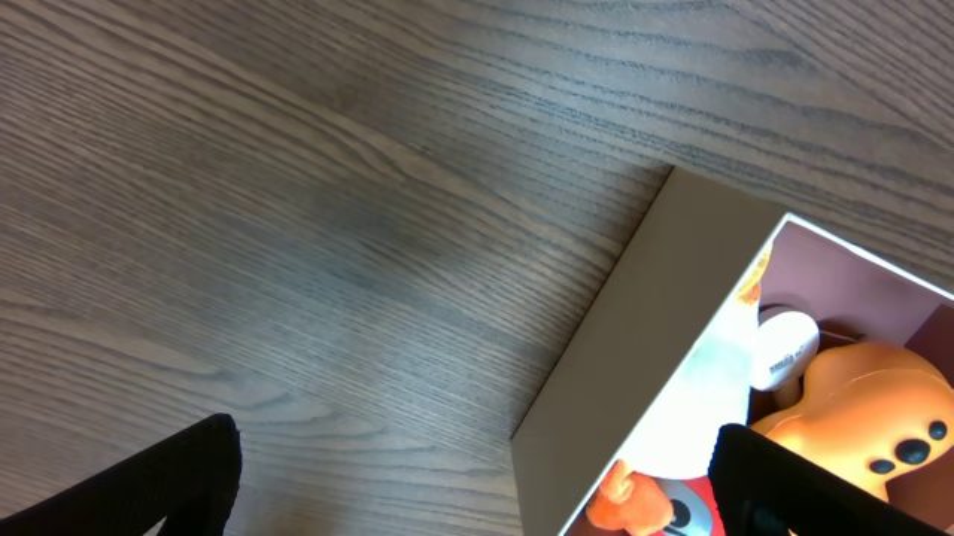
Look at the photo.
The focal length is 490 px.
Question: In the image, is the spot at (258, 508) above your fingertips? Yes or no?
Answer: no

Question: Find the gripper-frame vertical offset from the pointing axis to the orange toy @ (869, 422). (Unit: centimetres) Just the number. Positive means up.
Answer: -9.6

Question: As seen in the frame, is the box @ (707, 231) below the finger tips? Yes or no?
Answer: no

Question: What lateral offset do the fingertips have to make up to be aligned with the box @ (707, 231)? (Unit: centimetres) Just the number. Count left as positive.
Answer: -9.3

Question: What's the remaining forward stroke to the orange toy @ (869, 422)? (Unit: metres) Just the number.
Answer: 0.105

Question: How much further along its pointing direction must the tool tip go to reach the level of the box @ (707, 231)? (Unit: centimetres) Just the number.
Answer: 11.2

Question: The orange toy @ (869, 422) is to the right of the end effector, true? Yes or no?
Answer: yes

